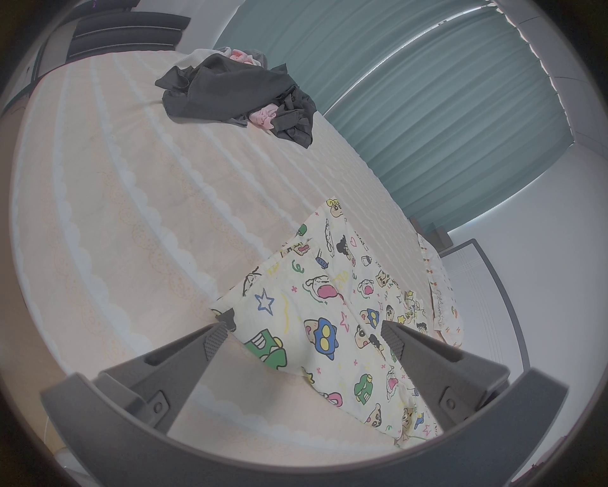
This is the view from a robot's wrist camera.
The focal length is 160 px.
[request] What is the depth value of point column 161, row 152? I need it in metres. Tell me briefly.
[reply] The estimated depth of point column 161, row 152 from the camera is 0.154m.
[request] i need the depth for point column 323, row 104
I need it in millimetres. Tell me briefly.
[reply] Point column 323, row 104 sits 1149mm from the camera.
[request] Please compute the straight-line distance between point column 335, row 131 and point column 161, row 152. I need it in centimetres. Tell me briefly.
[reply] A straight line from point column 335, row 131 to point column 161, row 152 would be 113.0cm long.
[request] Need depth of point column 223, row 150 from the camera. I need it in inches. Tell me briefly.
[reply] The camera is separated from point column 223, row 150 by 9.1in.
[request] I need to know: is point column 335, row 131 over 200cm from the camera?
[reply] no
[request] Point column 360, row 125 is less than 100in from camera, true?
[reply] yes
